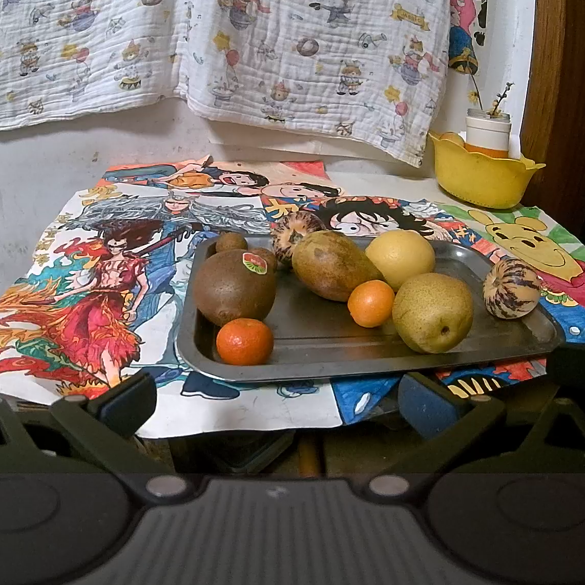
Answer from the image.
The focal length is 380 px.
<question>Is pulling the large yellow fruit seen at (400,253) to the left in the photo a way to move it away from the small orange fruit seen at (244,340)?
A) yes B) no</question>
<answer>B)</answer>
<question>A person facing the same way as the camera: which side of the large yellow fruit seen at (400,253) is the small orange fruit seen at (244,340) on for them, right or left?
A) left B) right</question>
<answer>A)</answer>
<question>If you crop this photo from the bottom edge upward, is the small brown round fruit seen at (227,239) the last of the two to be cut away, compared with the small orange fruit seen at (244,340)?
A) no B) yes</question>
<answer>B)</answer>
